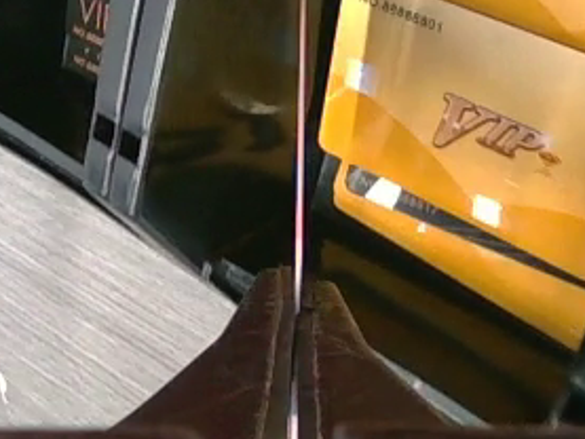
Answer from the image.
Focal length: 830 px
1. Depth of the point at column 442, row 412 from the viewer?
7.7 inches
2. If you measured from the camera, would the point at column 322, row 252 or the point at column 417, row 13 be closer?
The point at column 417, row 13
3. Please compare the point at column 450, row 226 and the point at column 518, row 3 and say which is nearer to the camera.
The point at column 518, row 3
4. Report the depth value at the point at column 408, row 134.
8.5 inches
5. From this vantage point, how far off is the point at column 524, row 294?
8.4 inches
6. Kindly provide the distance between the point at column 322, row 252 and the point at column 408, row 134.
1.8 inches
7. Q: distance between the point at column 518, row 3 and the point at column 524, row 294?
2.9 inches
